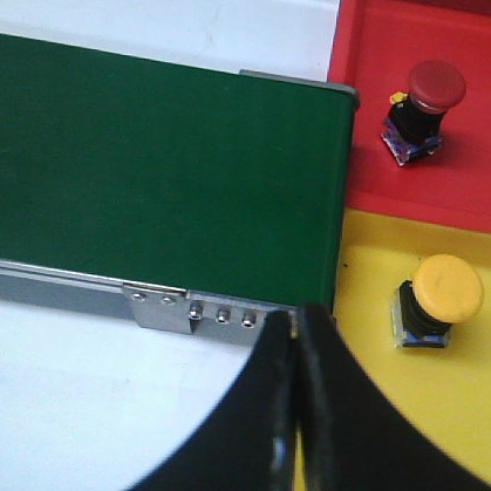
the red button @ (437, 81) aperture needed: 3.6 cm.
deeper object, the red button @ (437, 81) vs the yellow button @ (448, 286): The red button.
